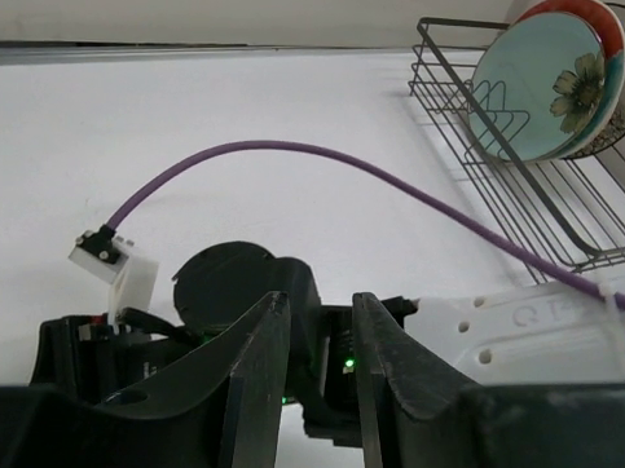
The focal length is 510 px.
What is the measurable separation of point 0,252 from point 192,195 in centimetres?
18.0

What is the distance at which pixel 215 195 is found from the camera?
1.801 ft

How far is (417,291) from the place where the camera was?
538mm

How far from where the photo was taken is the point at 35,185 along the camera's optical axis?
50.2 centimetres

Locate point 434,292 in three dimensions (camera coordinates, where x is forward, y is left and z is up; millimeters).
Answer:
(543, -132, -64)

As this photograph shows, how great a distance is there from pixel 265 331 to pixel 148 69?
61.9 cm

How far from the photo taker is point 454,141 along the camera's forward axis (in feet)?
2.38

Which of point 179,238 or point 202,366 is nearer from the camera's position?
point 202,366

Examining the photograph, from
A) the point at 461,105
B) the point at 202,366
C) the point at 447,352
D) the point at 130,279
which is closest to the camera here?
the point at 202,366

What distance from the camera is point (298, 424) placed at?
1.378 feet

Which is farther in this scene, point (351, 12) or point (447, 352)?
point (351, 12)

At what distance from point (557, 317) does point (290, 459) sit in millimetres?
249

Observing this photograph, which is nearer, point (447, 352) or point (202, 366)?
point (202, 366)

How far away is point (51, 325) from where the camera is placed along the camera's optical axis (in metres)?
0.29

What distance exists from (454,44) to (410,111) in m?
0.29

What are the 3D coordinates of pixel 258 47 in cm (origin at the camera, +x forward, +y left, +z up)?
(76.0, 8.0, 27.7)

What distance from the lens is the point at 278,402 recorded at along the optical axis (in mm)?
131

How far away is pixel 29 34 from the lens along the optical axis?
628 millimetres

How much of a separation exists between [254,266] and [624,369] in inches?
7.38

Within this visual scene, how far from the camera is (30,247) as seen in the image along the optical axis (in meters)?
0.46

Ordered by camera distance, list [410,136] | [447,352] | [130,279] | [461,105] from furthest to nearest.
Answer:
[461,105] → [410,136] → [130,279] → [447,352]

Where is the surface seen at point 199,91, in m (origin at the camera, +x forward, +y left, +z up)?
(0.650, 0.142, 0.181)

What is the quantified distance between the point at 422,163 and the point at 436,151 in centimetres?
4.0
